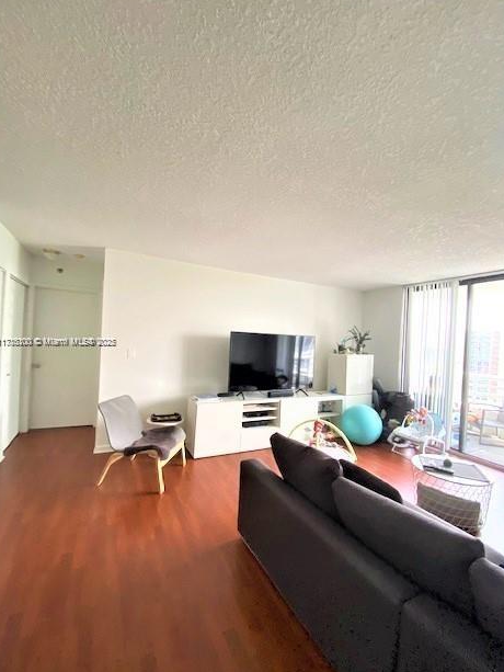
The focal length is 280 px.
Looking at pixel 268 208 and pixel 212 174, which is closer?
pixel 212 174

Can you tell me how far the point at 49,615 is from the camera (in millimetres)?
1341

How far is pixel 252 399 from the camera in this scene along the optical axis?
3683 mm

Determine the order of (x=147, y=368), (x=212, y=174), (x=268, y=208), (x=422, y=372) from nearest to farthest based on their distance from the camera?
(x=212, y=174) → (x=268, y=208) → (x=147, y=368) → (x=422, y=372)

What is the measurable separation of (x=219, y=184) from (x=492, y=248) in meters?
2.67

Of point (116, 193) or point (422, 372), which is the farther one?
point (422, 372)

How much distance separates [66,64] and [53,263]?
3684mm

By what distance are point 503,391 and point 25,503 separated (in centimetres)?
509

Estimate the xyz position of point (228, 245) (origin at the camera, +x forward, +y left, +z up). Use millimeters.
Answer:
(2958, 243, 932)

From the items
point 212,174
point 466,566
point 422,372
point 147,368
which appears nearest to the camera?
point 466,566

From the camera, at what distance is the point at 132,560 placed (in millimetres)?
1706

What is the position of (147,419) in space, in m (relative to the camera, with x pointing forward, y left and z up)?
(3.50, 1.30, -1.04)

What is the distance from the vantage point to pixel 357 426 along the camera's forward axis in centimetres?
387

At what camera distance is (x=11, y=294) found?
314cm

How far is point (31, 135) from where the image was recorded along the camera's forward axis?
1.44m

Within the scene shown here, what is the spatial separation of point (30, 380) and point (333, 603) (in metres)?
4.44

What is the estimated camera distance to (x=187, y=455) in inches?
133

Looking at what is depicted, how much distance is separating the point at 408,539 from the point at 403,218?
82.5 inches

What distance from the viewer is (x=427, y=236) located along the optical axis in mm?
2507

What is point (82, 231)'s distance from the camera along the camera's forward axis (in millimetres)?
2780

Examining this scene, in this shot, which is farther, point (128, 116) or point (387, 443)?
point (387, 443)

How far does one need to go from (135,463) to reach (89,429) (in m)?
1.50

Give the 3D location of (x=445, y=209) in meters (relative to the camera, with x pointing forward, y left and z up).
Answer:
(2.02, -1.36, 0.88)
